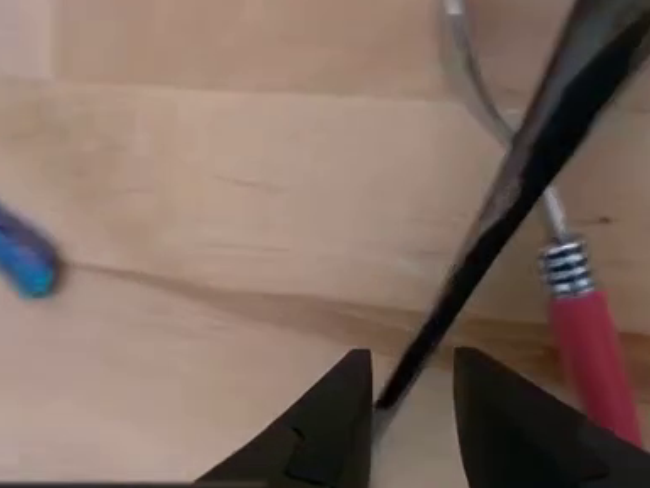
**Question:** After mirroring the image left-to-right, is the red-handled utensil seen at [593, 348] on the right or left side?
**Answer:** left

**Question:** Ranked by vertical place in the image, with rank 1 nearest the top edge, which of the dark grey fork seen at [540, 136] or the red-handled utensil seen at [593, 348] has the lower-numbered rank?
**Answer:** the dark grey fork

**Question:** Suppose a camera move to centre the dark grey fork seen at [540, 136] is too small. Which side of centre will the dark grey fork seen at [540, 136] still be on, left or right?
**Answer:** right

